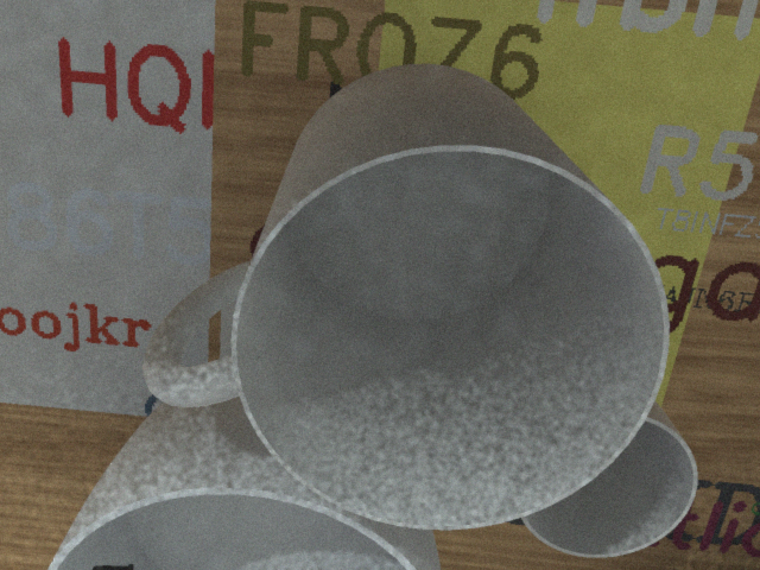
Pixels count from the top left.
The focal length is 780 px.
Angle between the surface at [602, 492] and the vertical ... 7°
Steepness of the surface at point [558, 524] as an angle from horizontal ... 88°
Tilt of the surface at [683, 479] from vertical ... 1°
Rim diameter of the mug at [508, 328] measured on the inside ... 86mm
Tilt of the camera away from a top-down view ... 23°
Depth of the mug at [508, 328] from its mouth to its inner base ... 106mm
